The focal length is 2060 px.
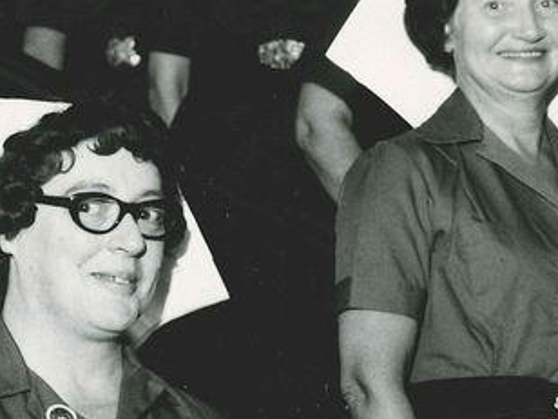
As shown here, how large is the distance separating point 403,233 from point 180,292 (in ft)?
1.13

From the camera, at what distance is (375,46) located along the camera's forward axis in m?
3.64

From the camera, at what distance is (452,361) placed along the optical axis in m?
3.04

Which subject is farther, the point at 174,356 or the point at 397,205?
the point at 174,356

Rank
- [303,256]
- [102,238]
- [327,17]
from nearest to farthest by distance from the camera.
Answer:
[102,238], [303,256], [327,17]

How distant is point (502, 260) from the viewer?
3.06 meters

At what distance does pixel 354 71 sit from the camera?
143 inches

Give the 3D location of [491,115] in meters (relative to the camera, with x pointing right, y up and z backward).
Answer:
(0.34, 0.15, -3.27)

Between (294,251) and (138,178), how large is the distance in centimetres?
88

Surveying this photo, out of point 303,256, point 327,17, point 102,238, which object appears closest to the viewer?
point 102,238

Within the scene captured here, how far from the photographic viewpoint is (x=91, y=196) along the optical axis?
2793 mm

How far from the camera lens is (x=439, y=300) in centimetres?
306

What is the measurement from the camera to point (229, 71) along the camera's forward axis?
4425 mm

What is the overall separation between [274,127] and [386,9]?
709mm

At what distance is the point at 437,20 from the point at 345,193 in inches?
15.1

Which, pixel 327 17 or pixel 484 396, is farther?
pixel 327 17

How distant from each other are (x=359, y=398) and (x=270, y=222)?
0.69 meters

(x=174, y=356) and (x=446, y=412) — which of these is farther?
(x=174, y=356)

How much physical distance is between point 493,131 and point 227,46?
4.25ft

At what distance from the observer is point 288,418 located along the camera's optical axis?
12.6ft

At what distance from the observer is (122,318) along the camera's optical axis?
2742 millimetres

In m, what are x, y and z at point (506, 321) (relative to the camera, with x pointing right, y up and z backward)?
(0.33, -0.17, -3.03)

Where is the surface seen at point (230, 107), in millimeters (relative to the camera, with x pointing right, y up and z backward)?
(-101, 214, -4341)
